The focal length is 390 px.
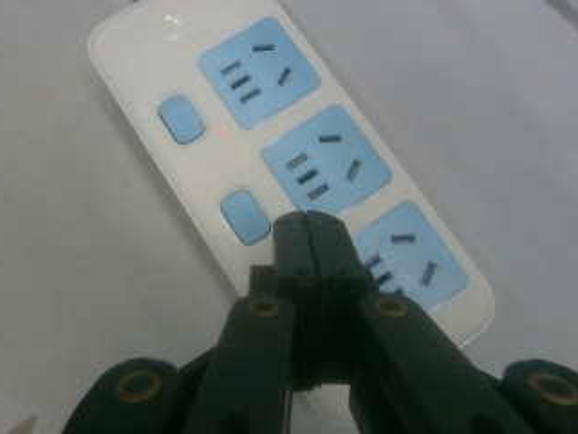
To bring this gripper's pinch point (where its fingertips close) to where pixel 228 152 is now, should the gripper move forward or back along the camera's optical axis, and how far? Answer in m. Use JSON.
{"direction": "forward", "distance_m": 0.023}

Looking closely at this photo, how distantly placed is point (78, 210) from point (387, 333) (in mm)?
140

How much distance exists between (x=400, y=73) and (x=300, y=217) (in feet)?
0.356

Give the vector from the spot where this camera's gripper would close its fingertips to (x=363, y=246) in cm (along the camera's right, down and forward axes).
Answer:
(2.1, 0.3, 1.9)

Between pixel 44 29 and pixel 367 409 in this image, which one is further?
pixel 44 29

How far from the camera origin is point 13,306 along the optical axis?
14.9cm

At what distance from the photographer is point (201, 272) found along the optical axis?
15.6 centimetres

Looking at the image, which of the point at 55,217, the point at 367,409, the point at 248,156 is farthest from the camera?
the point at 55,217

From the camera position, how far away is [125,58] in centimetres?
14.0

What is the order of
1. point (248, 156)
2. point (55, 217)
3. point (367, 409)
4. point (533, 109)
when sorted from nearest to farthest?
1. point (367, 409)
2. point (248, 156)
3. point (55, 217)
4. point (533, 109)

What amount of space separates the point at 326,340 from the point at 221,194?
0.069m

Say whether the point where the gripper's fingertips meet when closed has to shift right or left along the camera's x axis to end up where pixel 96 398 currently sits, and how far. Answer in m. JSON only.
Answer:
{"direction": "left", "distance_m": 0.030}

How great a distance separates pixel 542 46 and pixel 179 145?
171 mm

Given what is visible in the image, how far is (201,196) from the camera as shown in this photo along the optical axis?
5.21 inches

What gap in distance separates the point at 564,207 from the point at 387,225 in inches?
3.64

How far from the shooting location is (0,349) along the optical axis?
146 mm

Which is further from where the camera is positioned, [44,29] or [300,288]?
[44,29]

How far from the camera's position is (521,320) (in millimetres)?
161

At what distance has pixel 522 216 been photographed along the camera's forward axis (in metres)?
0.170

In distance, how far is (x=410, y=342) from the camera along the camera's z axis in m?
0.063

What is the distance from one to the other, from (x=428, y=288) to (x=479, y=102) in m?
0.097

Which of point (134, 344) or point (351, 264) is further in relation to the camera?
point (134, 344)

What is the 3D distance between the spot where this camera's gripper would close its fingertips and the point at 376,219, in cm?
3.4

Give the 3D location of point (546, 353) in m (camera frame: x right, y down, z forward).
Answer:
(0.102, 0.054, 0.160)

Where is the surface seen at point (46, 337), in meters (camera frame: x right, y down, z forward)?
(-0.095, 0.047, 0.148)

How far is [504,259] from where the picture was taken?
0.544 ft

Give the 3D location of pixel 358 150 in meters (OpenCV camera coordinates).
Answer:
(0.024, -0.023, 0.138)
